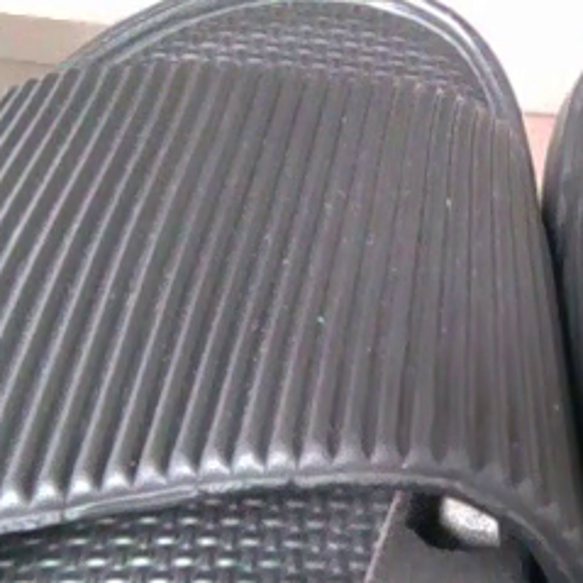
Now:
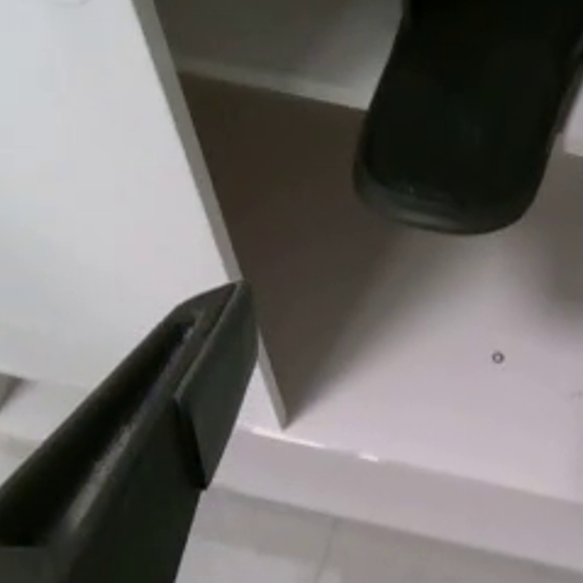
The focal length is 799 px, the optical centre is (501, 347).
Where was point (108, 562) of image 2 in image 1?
on the gripper
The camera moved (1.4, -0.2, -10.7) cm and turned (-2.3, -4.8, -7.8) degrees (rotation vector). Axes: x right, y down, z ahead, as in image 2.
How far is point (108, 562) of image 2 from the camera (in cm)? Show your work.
In image 1: it moves with the camera, so can't triangulate
Depth by eye ~ 8.1 cm
